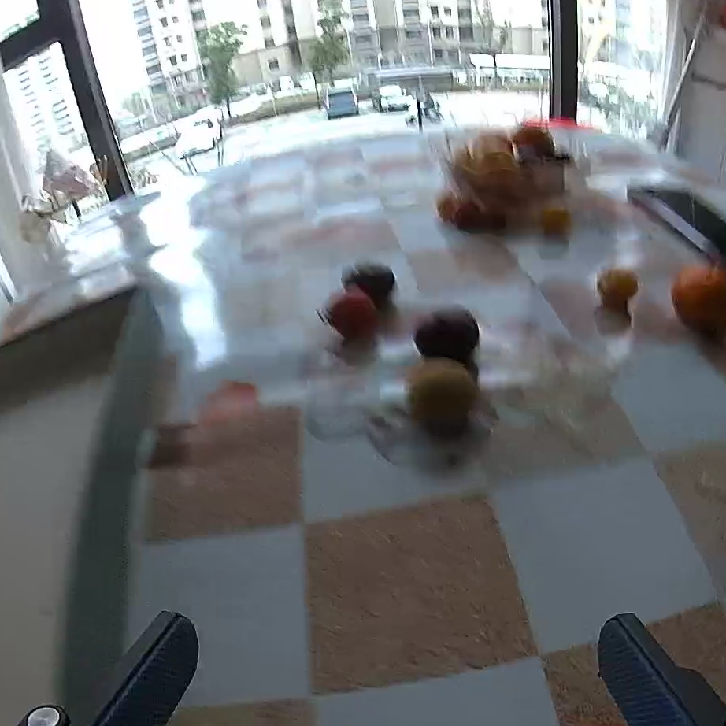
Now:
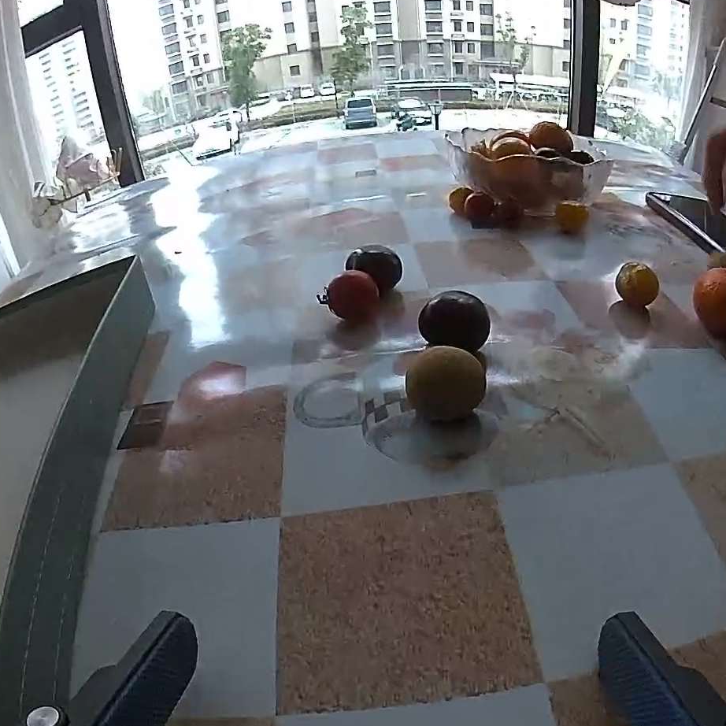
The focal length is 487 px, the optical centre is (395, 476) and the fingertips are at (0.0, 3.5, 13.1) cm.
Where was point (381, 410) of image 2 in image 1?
[383, 422]
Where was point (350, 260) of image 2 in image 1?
[345, 274]
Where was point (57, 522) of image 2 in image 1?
[98, 540]
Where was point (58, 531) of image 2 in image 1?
[100, 548]
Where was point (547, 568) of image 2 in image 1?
[539, 558]
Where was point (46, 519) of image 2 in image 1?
[87, 538]
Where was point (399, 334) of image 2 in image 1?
[397, 345]
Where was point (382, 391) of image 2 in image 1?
[384, 403]
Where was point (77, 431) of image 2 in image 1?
[109, 457]
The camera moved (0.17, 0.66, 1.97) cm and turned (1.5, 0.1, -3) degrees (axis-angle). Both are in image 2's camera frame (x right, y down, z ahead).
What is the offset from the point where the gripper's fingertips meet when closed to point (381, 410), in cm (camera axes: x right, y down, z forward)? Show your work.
Same point in image 1: (383, 422)
Lens distortion: small
With the camera's turn undone = (383, 422) rotated by (-1.5, -0.1, 3) degrees = (385, 434)
Disparity in y = 434 − 410 = 24 px
Pixels from centre = 434 − 476 = -42 px
Depth = (focal length × move down − pixels from centre × move ahead) / disparity = (487 × 0.66 − (-42) × 1.97) / 24 = (321.42 − (-82.74)) / 24 = 404.16 / 24 = 16.8 cm
Right of the camera = (x − centre x) × depth / focal length = (381 − 395) × 16.8 / 487 = -0.5 cm
Down from the camera = (y − centre y) × depth / focal length = (410 − 476) × 16.8 / 487 = -2.3 cm
Offset = (right, down, depth) − fingertips = (-0.5, -2.3, 16.8) − (0.0, 3.5, 13.1) = (-0.5, -5.8, 3.7) cm
If I closed now, would that point be between the fingertips? no
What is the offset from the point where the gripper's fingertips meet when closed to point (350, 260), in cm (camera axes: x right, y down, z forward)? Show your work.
Same point in image 1: (345, 274)
Lens distortion: too large to triangulate
Estimated depth ≈ 21.8 cm
Right of the camera ≈ -2.2 cm
Down from the camera ≈ -10.4 cm
Offset = (right, down, depth) − fingertips = (-2.2, -10.4, 21.8) − (0.0, 3.5, 13.1) = (-2.2, -13.9, 8.7) cm
If I closed now, would that point be between the fingertips? no
